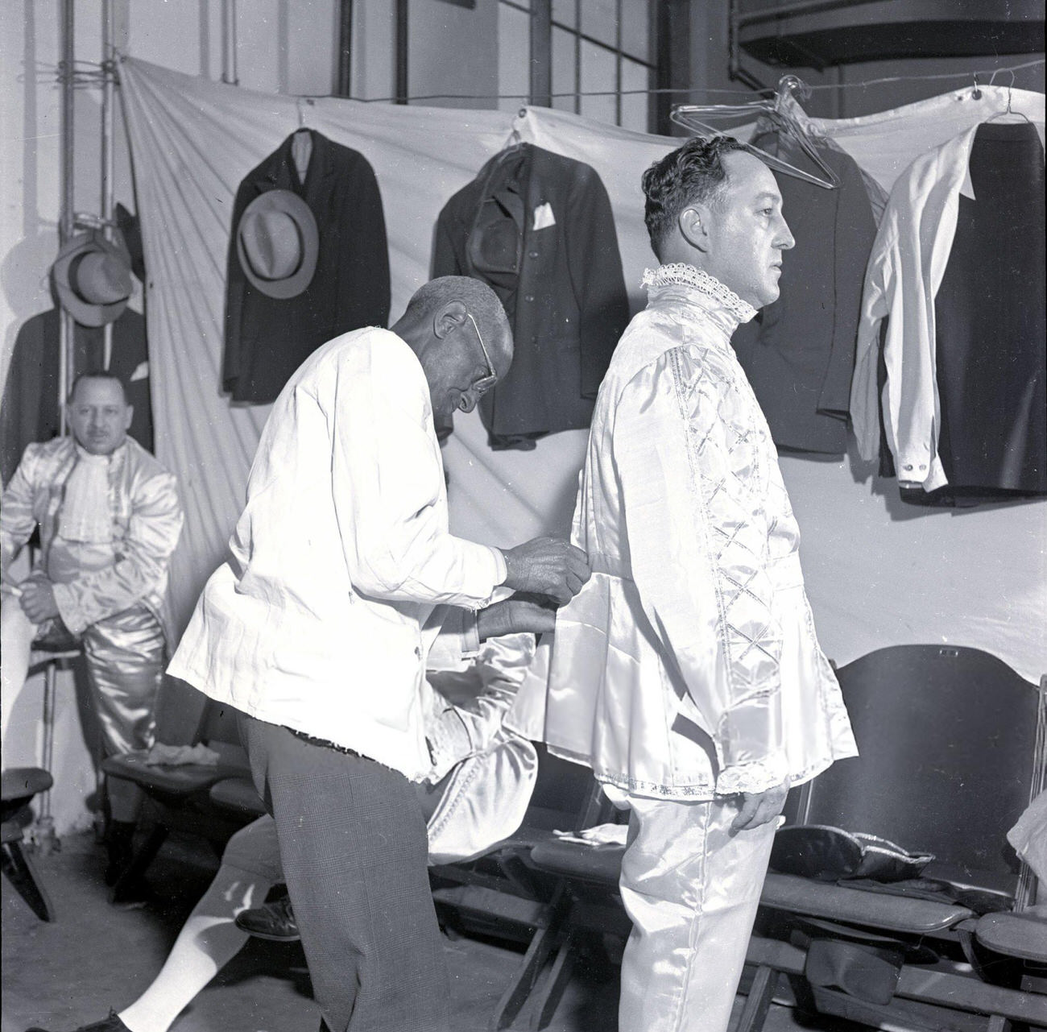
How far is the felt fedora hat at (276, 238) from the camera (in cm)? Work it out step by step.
Edges: (278, 189), (279, 300)
Real size ~ 27.2 cm
Size in pixels = sqrt((279 - 278)**2 + (300 - 189)**2) = 111 px
Focal length ~ 1220 px
Distance from the camera = focal length * real size / size in pixels = 1220 * 27.2 / 111 = 299.0 cm
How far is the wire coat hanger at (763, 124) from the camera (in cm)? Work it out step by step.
Edges: (672, 109), (837, 187)
Real size ~ 36.9 cm
Size in pixels = sqrt((837 - 672)**2 + (187 - 109)**2) = 183 px
Distance from the camera = focal length * real size / size in pixels = 1220 * 36.9 / 183 = 246.0 cm
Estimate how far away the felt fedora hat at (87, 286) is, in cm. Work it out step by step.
Edges: (91, 232), (91, 327)
Real size ~ 22.2 cm
Size in pixels = 327 - 232 = 95 px
Distance from the camera = focal length * real size / size in pixels = 1220 * 22.2 / 95 = 285.1 cm
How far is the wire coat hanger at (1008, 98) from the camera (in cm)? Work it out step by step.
Edges: (1008, 70), (1027, 121)
Real size ~ 10.4 cm
Size in pixels = sqrt((1027 - 1008)**2 + (121 - 70)**2) = 54 px
Distance from the camera = focal length * real size / size in pixels = 1220 * 10.4 / 54 = 235.0 cm
